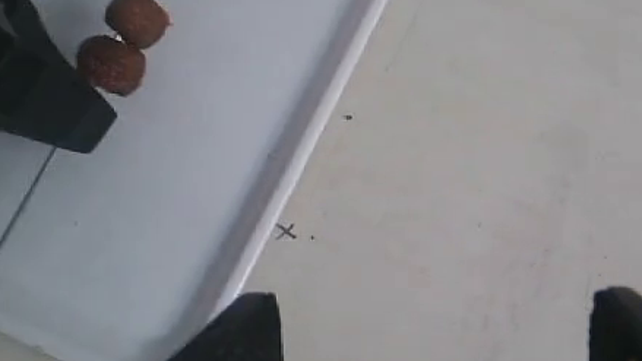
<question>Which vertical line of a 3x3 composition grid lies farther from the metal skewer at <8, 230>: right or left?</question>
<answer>right</answer>
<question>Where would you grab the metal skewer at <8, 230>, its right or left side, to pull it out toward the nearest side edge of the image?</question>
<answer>left</answer>
